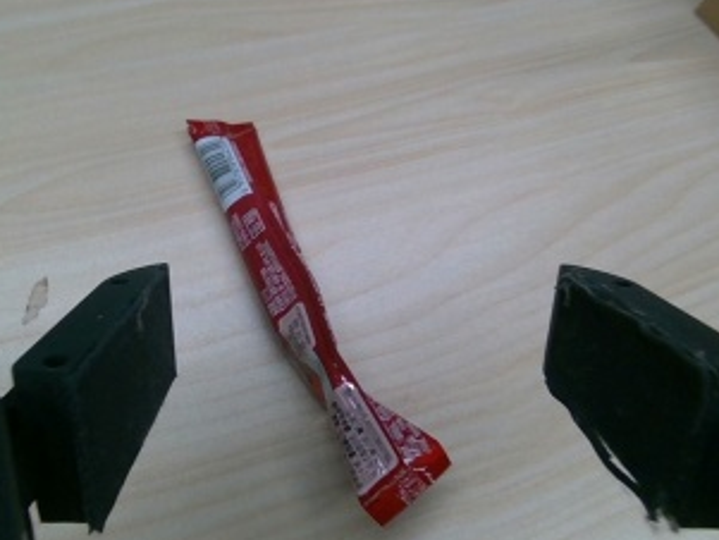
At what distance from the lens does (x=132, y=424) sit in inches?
3.08

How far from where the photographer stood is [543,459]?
0.520ft

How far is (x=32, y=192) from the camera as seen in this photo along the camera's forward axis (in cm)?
17.5

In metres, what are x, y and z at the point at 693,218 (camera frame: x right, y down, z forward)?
(0.129, -0.020, 0.212)

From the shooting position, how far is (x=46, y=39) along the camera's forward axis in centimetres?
21.0

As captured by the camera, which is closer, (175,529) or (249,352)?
(175,529)

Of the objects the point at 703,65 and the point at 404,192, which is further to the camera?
the point at 703,65

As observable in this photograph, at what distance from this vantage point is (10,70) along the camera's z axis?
0.653 feet

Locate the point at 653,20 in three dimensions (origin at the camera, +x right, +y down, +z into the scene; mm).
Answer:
(146, -125, 272)

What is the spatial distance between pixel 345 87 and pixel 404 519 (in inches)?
6.53

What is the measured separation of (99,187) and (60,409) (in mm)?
138

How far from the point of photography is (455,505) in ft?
0.487

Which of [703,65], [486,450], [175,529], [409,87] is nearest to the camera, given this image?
[175,529]

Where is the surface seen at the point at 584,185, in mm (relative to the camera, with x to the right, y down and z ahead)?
(88, -34, 213)

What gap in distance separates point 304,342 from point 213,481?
0.046m

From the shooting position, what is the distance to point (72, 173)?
0.181 meters

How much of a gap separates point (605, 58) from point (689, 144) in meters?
0.056

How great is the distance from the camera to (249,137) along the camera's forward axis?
0.195m

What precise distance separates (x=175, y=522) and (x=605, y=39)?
0.275 m

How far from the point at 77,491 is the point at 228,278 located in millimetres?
109

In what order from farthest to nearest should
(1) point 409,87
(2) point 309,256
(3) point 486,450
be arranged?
(1) point 409,87
(2) point 309,256
(3) point 486,450

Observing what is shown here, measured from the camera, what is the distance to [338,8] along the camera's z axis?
24.4 cm

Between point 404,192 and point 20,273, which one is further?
point 404,192
